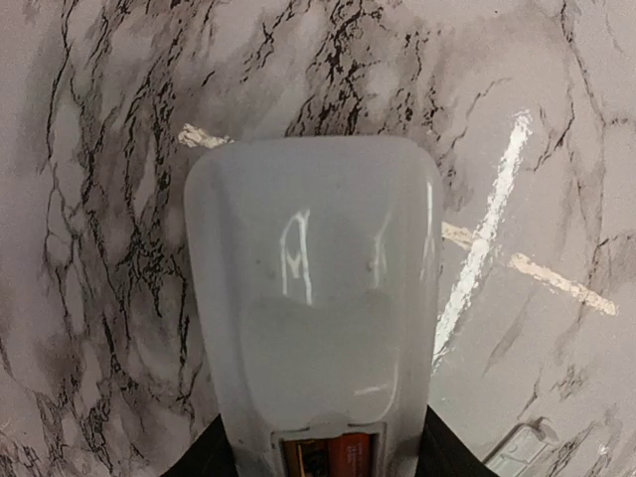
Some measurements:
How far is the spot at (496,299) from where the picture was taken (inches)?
3.5
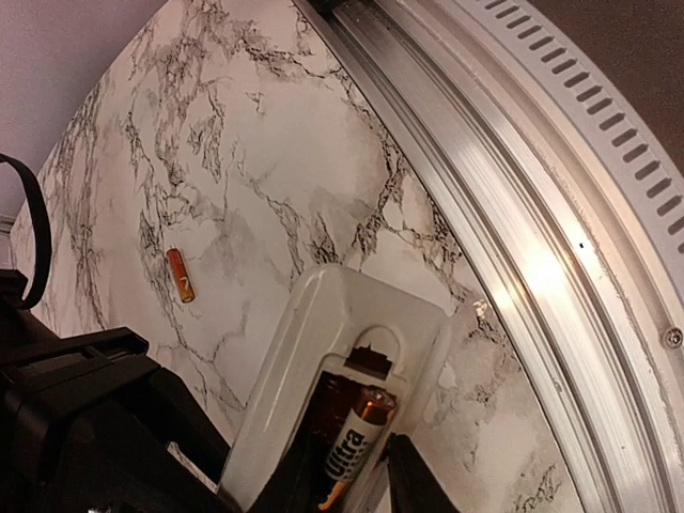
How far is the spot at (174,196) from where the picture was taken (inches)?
10.6
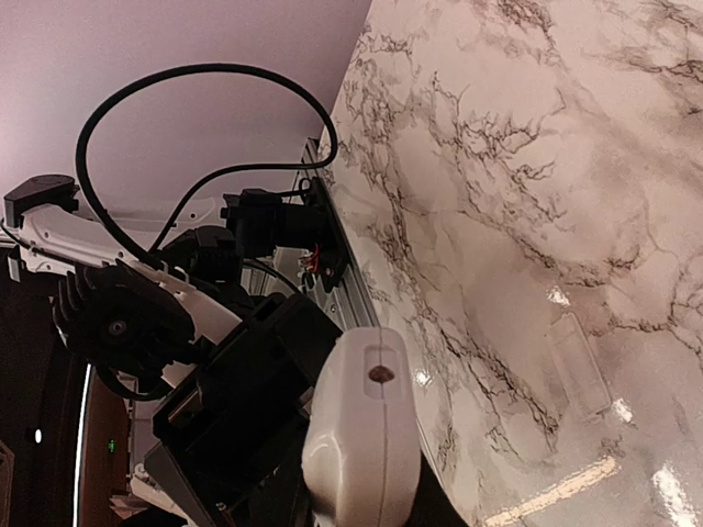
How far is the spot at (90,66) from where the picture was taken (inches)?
18.3
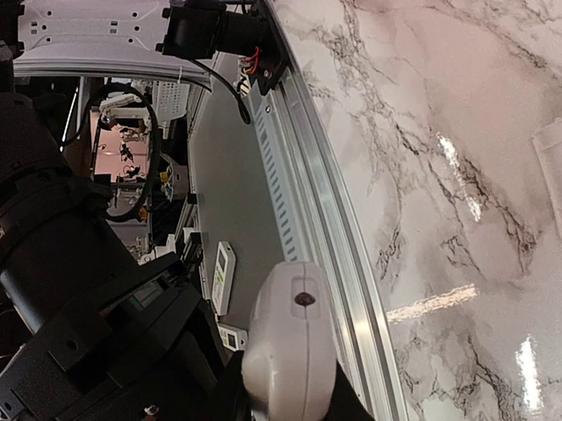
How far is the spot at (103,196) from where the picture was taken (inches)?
4.4
